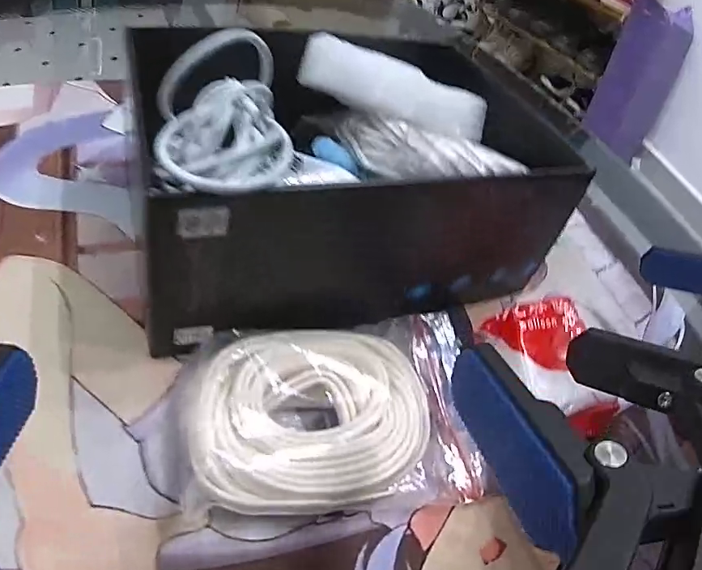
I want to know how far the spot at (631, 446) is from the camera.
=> ~19.3cm
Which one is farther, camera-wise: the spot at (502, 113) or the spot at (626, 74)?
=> the spot at (626, 74)
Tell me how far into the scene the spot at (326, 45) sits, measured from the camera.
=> ~19.8cm
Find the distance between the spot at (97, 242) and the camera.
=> ~18.9cm
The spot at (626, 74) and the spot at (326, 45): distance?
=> ~139.6cm
